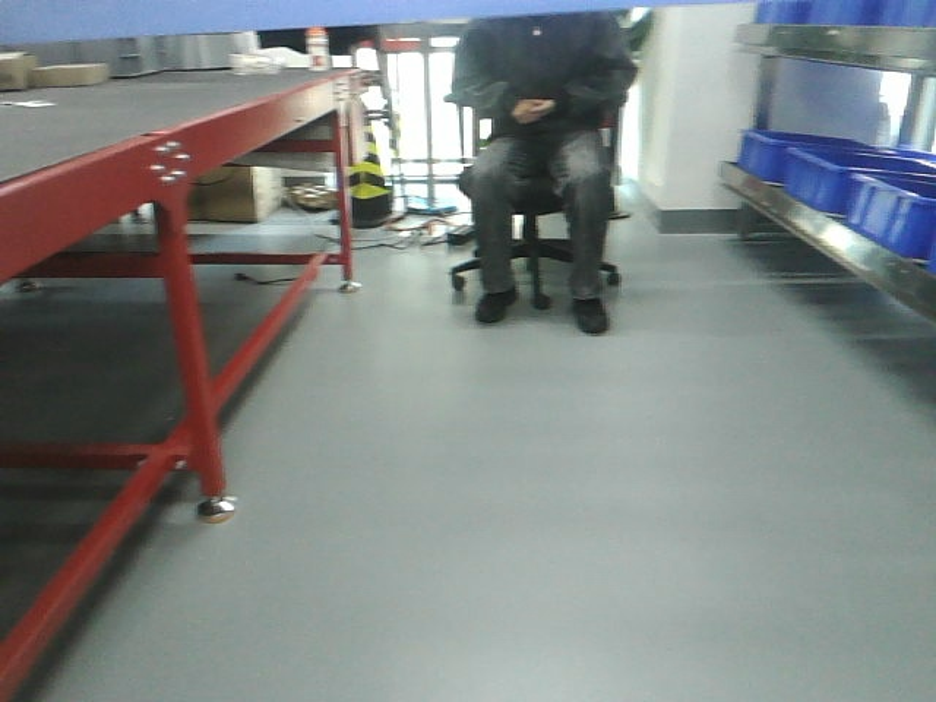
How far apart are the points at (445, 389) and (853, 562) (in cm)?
107.6
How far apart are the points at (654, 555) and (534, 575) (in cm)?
24.2
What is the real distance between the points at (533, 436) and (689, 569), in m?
0.554
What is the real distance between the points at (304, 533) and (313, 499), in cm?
11.5
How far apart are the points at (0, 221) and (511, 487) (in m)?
1.107
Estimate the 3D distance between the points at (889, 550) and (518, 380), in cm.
104.8
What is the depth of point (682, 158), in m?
3.289
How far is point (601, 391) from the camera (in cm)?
193.6
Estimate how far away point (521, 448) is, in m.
1.764
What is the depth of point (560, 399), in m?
1.991
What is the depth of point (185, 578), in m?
1.359
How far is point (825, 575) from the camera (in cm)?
133.1
